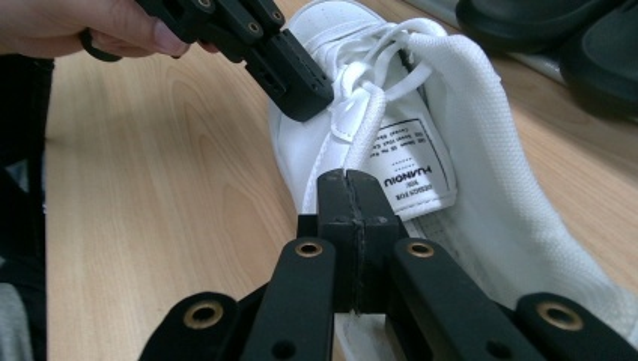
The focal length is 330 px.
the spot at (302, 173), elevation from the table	0.048 m
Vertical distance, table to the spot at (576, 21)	0.033 m
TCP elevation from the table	0.080 m
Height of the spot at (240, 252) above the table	0.000 m
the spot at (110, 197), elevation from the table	0.000 m
